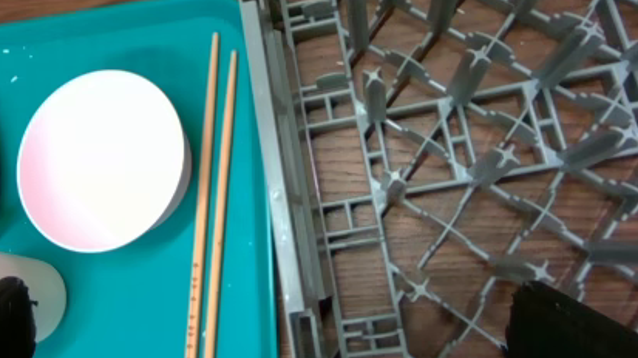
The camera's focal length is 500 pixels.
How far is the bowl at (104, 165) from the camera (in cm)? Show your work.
Actual size: about 11.7 cm
Edge pixels: (22, 200), (179, 122)
Size in the image = sqrt((179 - 22)^2 + (200 - 122)^2) = 175 px
Depth = focal length * actual size / size in the image = 500 * 11.7 / 175 = 33.4 cm
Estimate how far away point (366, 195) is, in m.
0.317
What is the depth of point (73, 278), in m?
0.361
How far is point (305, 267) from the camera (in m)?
0.247
